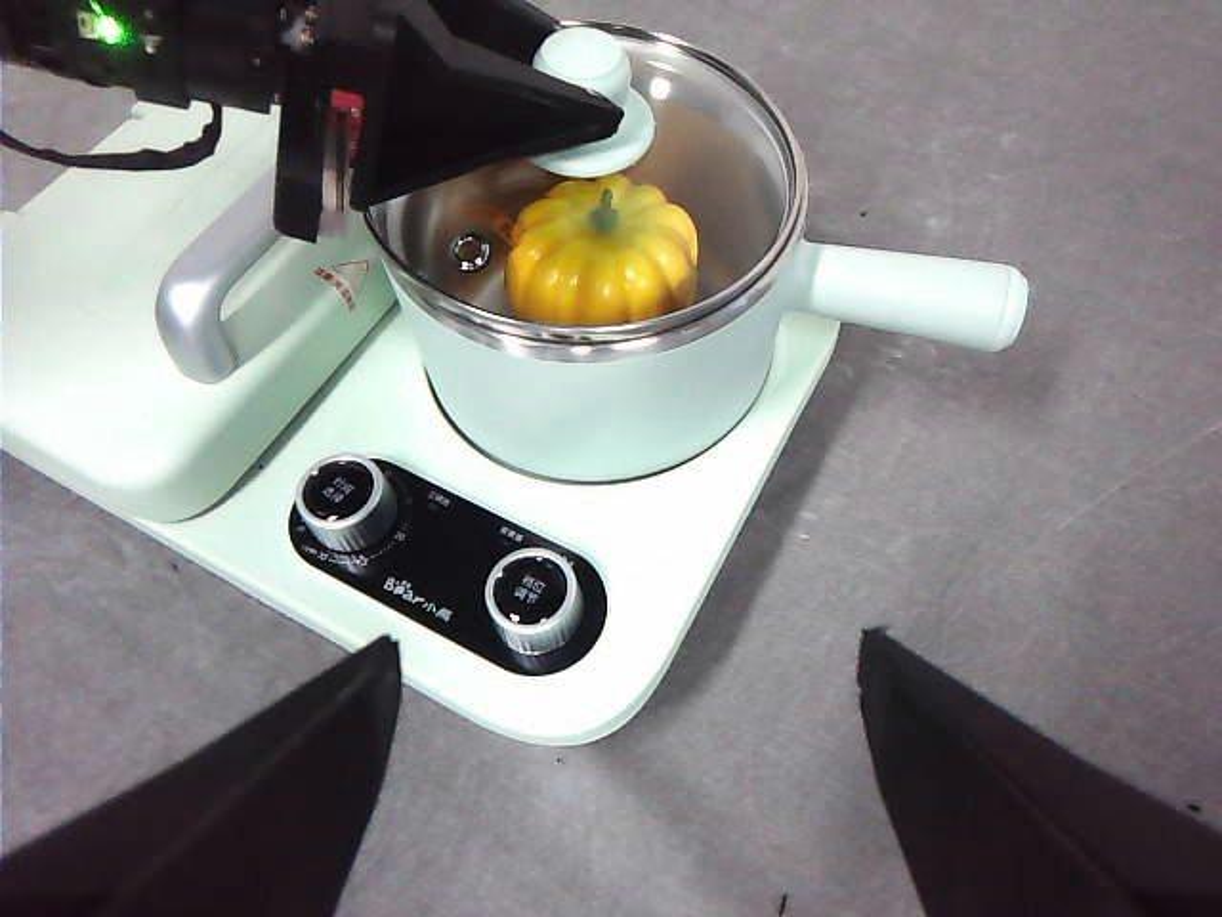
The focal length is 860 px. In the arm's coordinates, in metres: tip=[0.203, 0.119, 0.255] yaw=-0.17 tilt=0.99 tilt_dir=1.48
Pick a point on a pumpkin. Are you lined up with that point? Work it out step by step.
Pumpkin: at (596, 255)
Spot straight below the gripper: (688, 907)
Error right in the image ≈ -0.026 m
Error up in the image ≈ 0.214 m
Image right, in the arm's axes = (cos(yaw), sin(yaw)) = (cos(-0.17), sin(-0.17)) = (0.986, -0.169)
Image up, in the arm's axes = (-sin(yaw), cos(yaw)) = (0.169, 0.986)
Move = error right * image right + error up * image up = -0.026 * (0.986, -0.169) + 0.214 * (0.169, 0.986) = (0.011, 0.215) m
Goal = tip + move = (0.203, 0.119) + (0.011, 0.215) = (0.214, 0.334) m
Distance to move = sqrt(0.011^2 + 0.215^2) = 0.215 m
Lined up (within 0.02 m)? 0.215 >= 0.02, so no
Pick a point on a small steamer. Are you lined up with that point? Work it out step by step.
Small steamer: at (611, 392)
Spot straight below the gripper: (688, 907)
Error right in the image ≈ -0.018 m
Error up in the image ≈ 0.139 m
Image right, in the arm's axes = (cos(yaw), sin(yaw)) = (cos(-0.17), sin(-0.17)) = (0.986, -0.169)
Image up, in the arm's axes = (-sin(yaw), cos(yaw)) = (0.169, 0.986)
Move = error right * image right + error up * image up = -0.018 * (0.986, -0.169) + 0.139 * (0.169, 0.986) = (0.006, 0.140) m
Goal = tip + move = (0.203, 0.119) + (0.006, 0.140) = (0.209, 0.259) m
Distance to move = sqrt(0.006^2 + 0.140^2) = 0.140 m
Lined up (within 0.02 m)? 0.140 >= 0.02, so no
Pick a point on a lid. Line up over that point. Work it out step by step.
Lid: at (736, 125)
Spot straight below the gripper: (688, 907)
Error right in the image ≈ 0.030 m
Error up in the image ≈ 0.241 m
Image right, in the arm's axes = (cos(yaw), sin(yaw)) = (cos(-0.17), sin(-0.17)) = (0.986, -0.169)
Image up, in the arm's axes = (-sin(yaw), cos(yaw)) = (0.169, 0.986)
Move = error right * image right + error up * image up = 0.030 * (0.986, -0.169) + 0.241 * (0.169, 0.986) = (0.070, 0.233) m
Goal = tip + move = (0.203, 0.119) + (0.070, 0.233) = (0.273, 0.352) m
Distance to move = sqrt(0.070^2 + 0.233^2) = 0.243 m
Lined up to begin with (within 0.02 m)? 0.243 >= 0.02, so no
